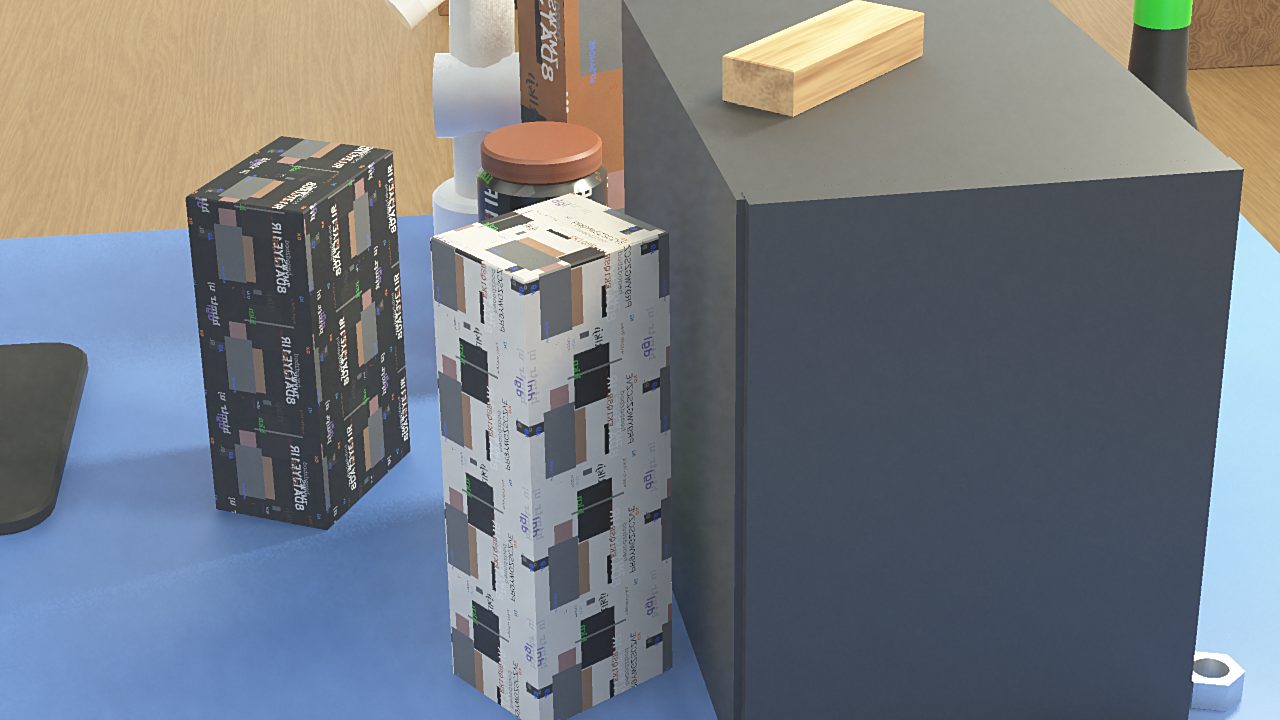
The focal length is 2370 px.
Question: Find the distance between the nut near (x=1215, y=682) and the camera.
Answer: approximately 1036 millimeters

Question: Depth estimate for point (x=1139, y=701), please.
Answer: approximately 1021 millimeters

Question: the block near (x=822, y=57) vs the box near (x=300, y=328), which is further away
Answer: the box

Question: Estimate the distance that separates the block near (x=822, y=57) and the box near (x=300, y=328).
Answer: approximately 311 millimeters

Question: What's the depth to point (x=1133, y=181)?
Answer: approximately 916 millimeters

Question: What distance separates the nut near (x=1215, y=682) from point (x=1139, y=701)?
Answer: approximately 40 millimeters

